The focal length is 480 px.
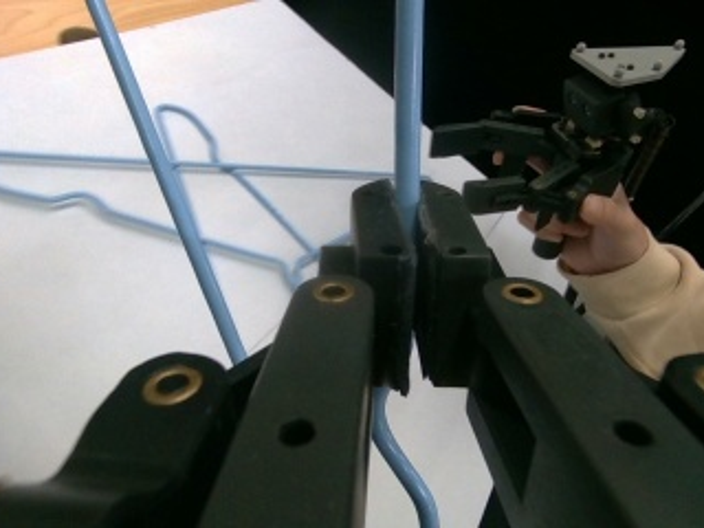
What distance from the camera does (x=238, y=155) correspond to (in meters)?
0.427

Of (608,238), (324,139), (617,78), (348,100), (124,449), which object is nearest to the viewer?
(124,449)

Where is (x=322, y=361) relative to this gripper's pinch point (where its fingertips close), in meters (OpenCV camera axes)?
(-0.013, 0.018, -0.043)

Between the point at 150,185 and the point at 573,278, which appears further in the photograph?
the point at 573,278

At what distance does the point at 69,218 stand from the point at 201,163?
0.360 feet

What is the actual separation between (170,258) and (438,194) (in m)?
0.276

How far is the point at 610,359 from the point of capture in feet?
0.207

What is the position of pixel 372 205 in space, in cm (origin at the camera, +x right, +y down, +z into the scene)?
(0.5, -1.3, 10.7)

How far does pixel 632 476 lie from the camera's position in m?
0.047

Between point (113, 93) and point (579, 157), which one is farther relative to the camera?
point (113, 93)

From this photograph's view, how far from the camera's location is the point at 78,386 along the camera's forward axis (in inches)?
10.78

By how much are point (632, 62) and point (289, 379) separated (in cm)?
34.3

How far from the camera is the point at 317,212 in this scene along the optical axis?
43.1cm

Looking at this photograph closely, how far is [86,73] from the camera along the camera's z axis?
0.402 meters

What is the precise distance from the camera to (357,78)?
582 millimetres

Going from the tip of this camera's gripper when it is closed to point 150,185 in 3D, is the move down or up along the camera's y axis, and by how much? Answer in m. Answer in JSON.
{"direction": "up", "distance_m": 0.055}

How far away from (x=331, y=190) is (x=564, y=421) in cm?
41.2

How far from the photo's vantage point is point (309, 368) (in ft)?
0.208

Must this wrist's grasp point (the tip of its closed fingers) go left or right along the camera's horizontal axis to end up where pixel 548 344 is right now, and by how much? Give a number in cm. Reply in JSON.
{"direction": "right", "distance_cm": 1.9}

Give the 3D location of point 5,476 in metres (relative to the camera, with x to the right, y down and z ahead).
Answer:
(-0.170, 0.104, 0.239)

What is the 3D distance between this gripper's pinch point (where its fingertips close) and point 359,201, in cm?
1.2

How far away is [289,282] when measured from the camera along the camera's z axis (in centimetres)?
37.4

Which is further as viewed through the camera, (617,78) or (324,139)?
(324,139)

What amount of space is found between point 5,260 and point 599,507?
342 mm

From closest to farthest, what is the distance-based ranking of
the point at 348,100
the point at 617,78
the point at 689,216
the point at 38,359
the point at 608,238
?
the point at 38,359, the point at 617,78, the point at 608,238, the point at 348,100, the point at 689,216

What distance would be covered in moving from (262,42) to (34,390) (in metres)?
0.423

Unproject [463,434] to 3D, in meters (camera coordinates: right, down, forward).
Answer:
(0.086, 0.132, 0.367)
